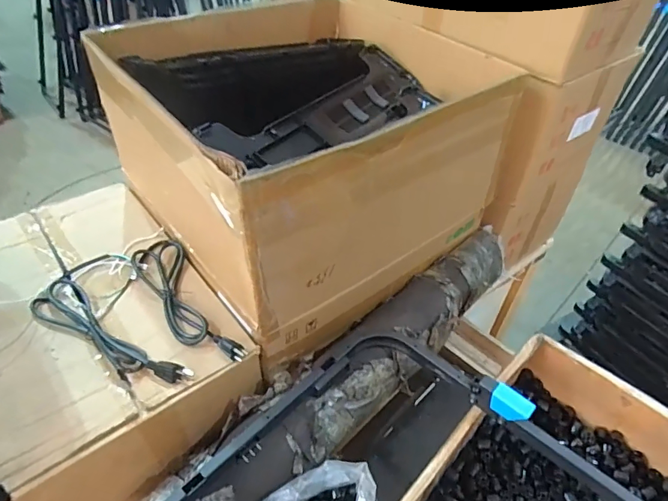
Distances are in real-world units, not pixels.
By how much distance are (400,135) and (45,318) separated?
599 millimetres

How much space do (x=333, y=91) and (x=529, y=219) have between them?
53.8 cm

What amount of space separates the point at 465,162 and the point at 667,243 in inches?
34.37

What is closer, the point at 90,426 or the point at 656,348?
the point at 90,426

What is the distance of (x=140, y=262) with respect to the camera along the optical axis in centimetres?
77.6

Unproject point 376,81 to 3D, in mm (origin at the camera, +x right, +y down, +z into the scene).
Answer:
(85, -337, 904)

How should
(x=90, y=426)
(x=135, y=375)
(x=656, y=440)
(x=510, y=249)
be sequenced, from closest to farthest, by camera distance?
(x=90, y=426) < (x=135, y=375) < (x=656, y=440) < (x=510, y=249)

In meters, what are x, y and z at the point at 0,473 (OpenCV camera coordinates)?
(-0.385, 0.259, 0.525)

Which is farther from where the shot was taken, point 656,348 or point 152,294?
point 656,348

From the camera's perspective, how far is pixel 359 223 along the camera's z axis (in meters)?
0.65

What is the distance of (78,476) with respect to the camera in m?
0.55

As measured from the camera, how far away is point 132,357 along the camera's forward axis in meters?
0.66

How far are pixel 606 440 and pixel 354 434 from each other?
44.7 cm

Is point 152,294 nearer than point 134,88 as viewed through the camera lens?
No

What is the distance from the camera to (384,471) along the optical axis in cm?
87.0

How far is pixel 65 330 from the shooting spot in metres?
0.69

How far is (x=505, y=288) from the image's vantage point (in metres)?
1.34

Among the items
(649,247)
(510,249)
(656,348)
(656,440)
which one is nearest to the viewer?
(656,440)

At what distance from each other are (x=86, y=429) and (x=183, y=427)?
0.397 feet

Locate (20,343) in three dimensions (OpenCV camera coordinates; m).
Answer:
(-0.459, 0.137, 0.668)

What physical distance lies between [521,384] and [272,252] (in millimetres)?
541

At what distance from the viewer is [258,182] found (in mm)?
493

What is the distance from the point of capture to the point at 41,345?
2.203ft
